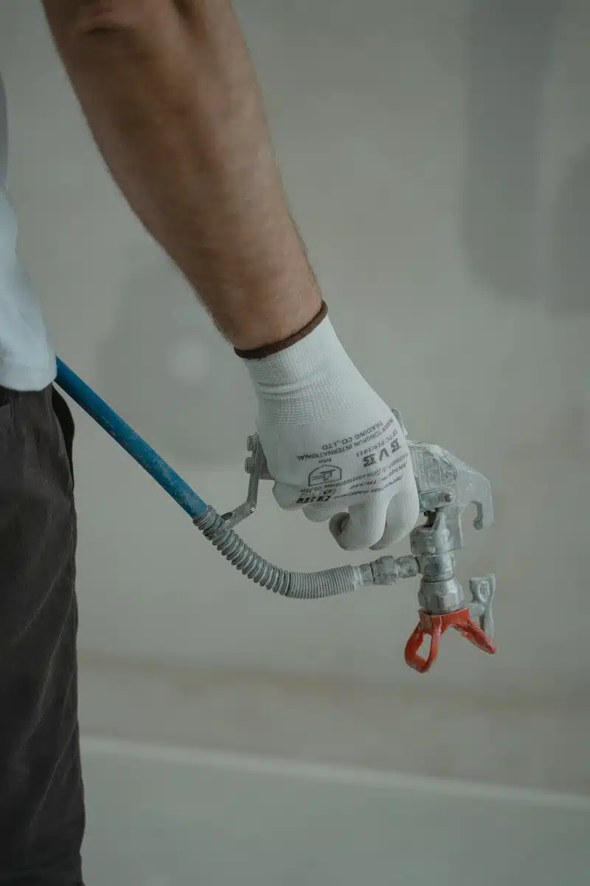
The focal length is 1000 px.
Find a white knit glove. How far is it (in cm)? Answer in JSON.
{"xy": [332, 442], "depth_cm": 80.2}
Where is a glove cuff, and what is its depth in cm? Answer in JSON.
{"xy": [284, 341], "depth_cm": 74.9}
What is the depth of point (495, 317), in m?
1.202
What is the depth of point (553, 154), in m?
1.139
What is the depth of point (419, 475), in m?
0.875
